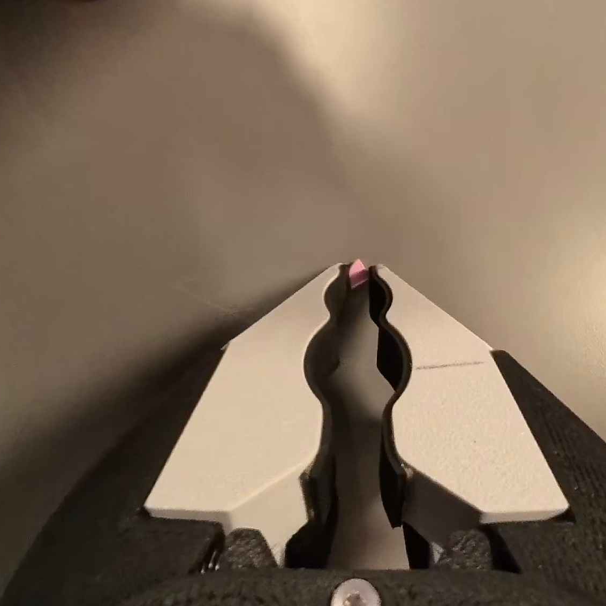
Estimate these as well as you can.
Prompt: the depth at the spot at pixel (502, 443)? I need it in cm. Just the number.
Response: 7.0

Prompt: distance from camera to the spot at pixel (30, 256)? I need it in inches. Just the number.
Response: 6.8

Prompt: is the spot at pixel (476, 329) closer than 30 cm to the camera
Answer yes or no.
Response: Yes.

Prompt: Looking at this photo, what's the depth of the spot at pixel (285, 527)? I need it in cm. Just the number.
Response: 7.2

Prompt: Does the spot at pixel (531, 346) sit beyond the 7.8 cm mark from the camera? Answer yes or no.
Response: Yes.

